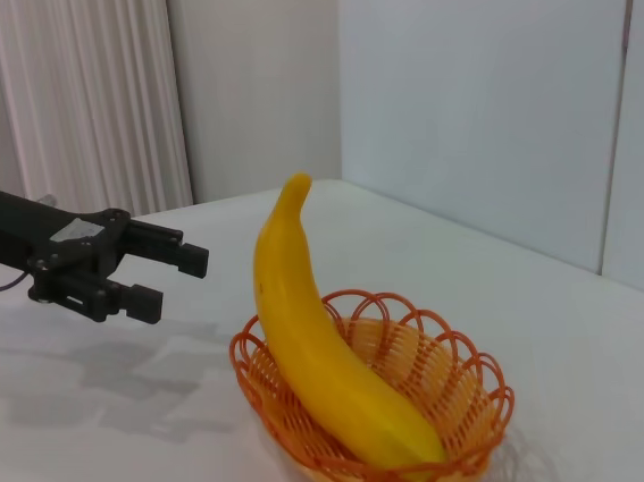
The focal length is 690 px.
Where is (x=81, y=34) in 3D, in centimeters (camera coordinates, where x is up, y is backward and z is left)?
(40.5, -136.2, 47.2)

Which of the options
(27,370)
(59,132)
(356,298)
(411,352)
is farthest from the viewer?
(59,132)

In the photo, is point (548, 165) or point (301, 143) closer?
point (548, 165)

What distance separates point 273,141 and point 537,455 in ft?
2.848

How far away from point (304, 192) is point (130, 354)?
0.577 ft

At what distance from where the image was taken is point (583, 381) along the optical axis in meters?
0.407

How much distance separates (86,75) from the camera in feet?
4.585

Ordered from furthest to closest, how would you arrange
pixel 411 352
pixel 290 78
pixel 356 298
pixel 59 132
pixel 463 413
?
pixel 59 132
pixel 290 78
pixel 356 298
pixel 411 352
pixel 463 413

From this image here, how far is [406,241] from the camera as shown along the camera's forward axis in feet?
2.128

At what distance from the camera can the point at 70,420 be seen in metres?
0.403

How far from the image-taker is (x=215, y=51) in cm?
129.6

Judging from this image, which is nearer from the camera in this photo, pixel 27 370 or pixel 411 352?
pixel 411 352

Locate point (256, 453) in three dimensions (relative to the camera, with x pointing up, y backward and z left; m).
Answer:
(-0.112, -0.362, 0.035)

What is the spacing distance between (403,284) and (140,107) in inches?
42.22

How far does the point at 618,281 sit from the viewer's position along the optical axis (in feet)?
1.753

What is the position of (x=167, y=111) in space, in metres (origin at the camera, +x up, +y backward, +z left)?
(0.282, -1.504, 0.336)

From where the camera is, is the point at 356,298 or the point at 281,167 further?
the point at 281,167

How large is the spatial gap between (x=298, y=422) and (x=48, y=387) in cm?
17.6

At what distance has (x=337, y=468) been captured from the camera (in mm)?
296

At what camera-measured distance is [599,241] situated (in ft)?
1.786

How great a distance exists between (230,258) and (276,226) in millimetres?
250

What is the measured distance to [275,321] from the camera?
1.218ft

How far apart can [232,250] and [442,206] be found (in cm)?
21.8
